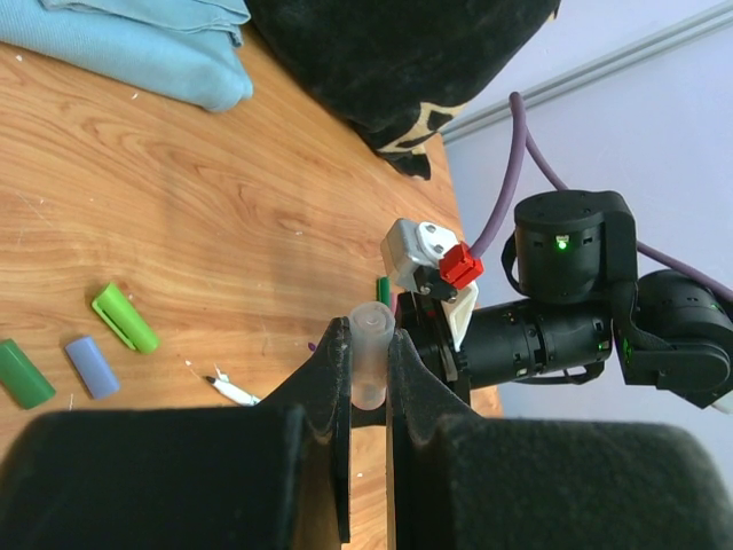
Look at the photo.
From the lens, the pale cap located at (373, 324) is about 13.4 cm away.
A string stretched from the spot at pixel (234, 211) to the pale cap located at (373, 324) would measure 23.9 cm.
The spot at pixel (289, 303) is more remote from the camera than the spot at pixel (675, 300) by 7.7 cm.
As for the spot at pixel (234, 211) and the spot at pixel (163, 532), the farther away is the spot at pixel (234, 211).
